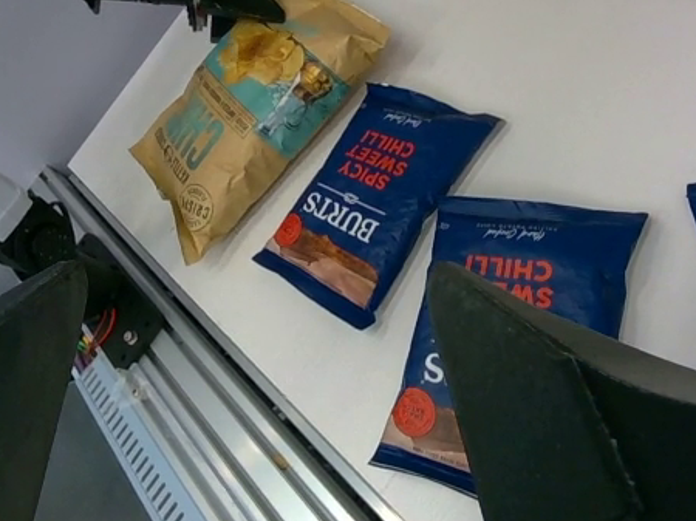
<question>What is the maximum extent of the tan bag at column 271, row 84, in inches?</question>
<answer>Approximately 10.1in.</answer>
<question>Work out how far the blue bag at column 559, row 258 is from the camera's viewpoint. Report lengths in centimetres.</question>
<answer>Approximately 37.3cm.</answer>
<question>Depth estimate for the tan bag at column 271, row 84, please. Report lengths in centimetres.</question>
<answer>Approximately 56.0cm.</answer>
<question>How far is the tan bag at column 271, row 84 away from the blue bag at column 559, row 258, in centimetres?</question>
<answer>Approximately 29.3cm.</answer>
